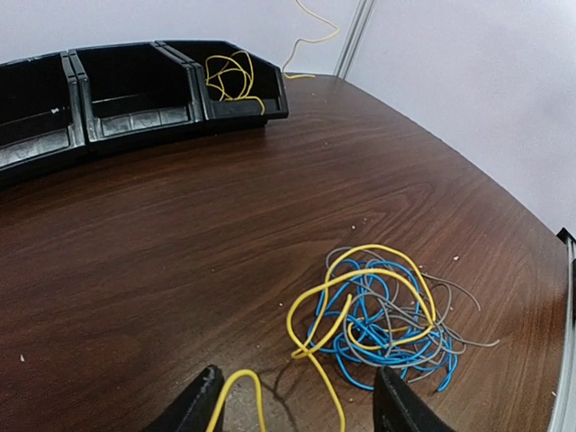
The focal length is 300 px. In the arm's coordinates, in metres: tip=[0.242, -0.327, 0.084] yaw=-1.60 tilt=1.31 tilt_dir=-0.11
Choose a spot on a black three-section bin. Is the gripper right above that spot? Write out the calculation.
Black three-section bin: at (75, 103)
Spot straight below the gripper: (261, 423)
Error right in the picture ≈ -0.201 m
Error up in the picture ≈ 0.182 m
Picture right, in the arm's axes = (cos(yaw), sin(yaw)) = (cos(-1.60), sin(-1.60)) = (-0.029, -1.000)
Picture up, in the arm's axes = (-sin(yaw), cos(yaw)) = (1.000, -0.029)
Move = error right · picture right + error up · picture up = -0.201 · (-0.029, -1.000) + 0.182 · (1.000, -0.029) = (0.188, 0.196) m
New position = tip + move = (0.242, -0.327) + (0.188, 0.196) = (0.430, -0.131) m
Distance to move = √(0.188² + 0.196²) = 0.272 m
Lined up (within 0.02 m)? 0.272 ≥ 0.02, so no
